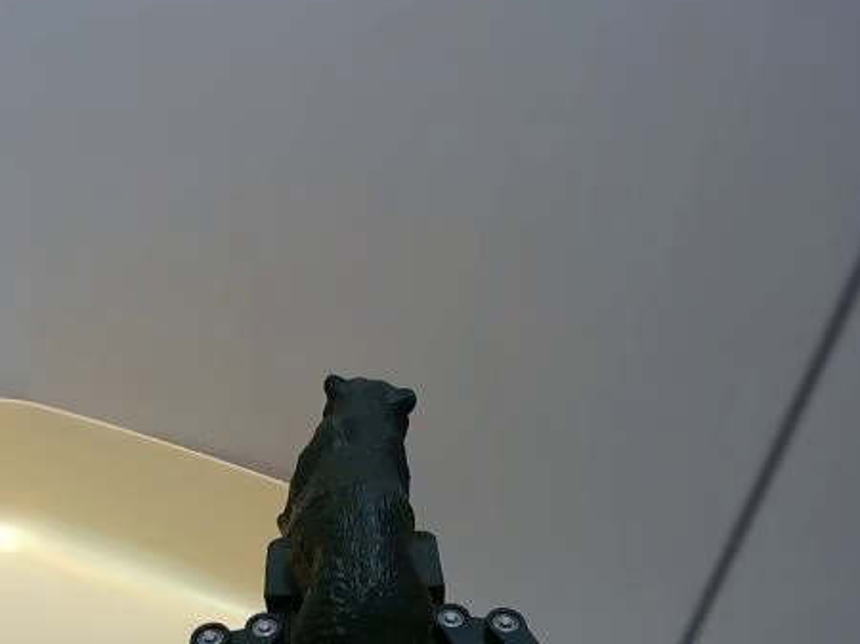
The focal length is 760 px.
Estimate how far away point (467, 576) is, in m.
0.378
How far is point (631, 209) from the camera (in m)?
0.289
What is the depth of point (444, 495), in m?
0.363
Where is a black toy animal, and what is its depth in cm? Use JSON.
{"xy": [346, 518], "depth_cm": 14.8}
